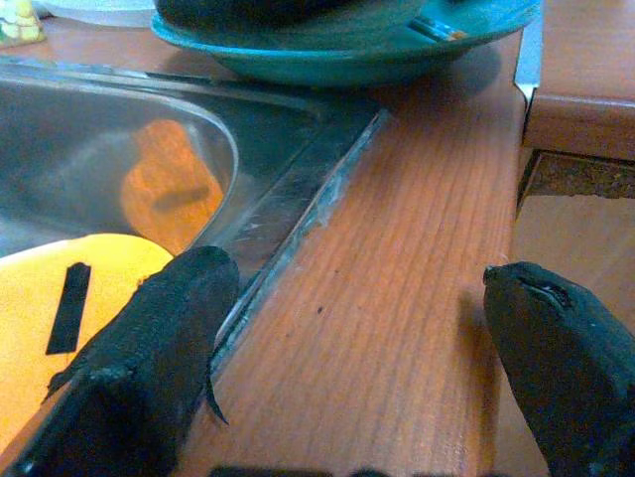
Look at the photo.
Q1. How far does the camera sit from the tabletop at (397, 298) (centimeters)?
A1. ~12.0 centimeters.

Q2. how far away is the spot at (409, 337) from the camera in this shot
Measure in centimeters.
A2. ~11.0 centimeters.

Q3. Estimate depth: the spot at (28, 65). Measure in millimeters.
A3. ~294 millimeters.

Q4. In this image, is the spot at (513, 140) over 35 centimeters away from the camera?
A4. No.

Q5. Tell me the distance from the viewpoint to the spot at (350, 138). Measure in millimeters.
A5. ~179 millimeters.

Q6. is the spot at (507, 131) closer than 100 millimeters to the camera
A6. No.

